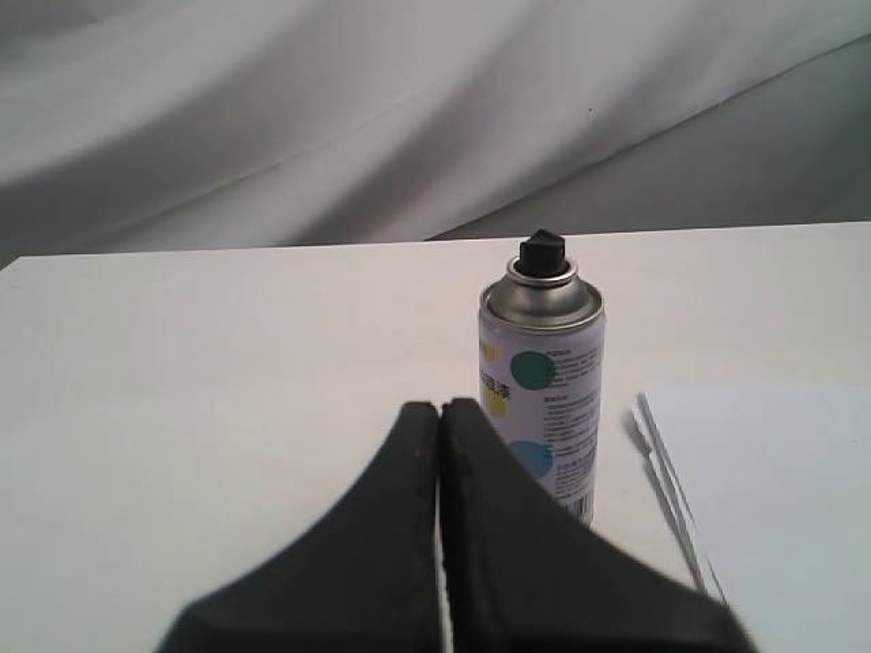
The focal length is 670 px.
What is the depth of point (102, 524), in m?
0.384
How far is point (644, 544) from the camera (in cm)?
34.6
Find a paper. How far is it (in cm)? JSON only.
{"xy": [764, 476], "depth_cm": 38.0}
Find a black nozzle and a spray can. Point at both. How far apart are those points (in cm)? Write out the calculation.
Black nozzle: at (542, 250), depth ≈ 29.5 cm
Spray can: at (542, 313), depth ≈ 28.6 cm
Gap across the image ≈ 2.7 cm
Depth gap = 29.5 - 28.6 = 0.9 cm
Total distance = sqrt(gap across the image^2 + depth gap^2) = sqrt(2.7^2 + 0.9^2) = 2.8 cm
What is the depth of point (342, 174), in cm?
93.6
